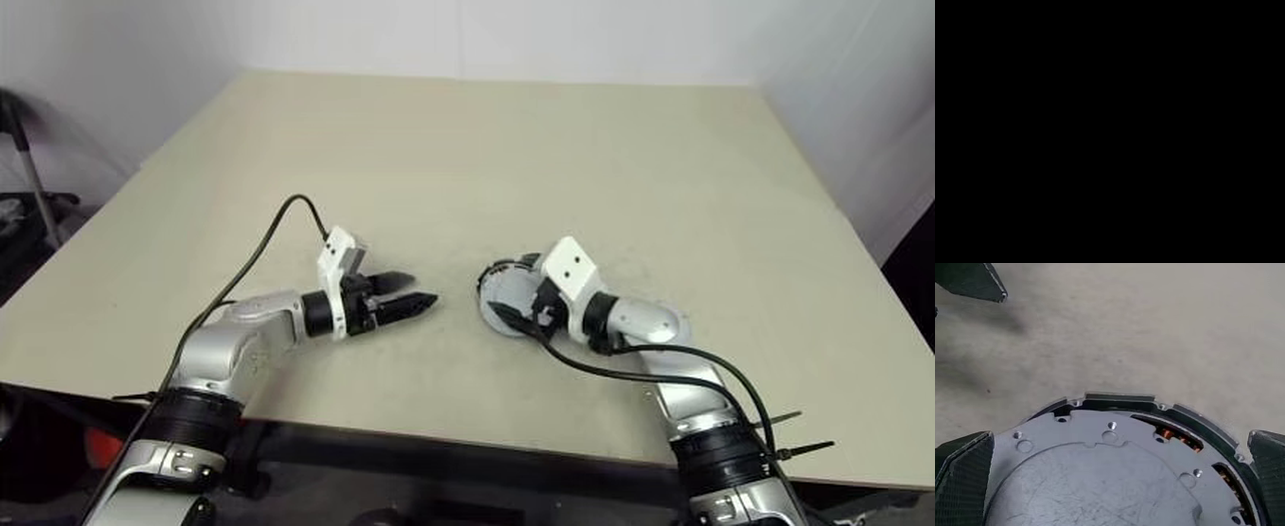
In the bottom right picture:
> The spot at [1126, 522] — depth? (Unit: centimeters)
Close to 9.0 cm.
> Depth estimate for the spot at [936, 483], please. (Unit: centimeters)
About 6.6 cm.
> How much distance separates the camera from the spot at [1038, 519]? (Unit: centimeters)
Somewhere near 8.9 cm.
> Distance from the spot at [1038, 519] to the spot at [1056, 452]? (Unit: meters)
About 0.019 m.
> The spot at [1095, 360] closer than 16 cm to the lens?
No.
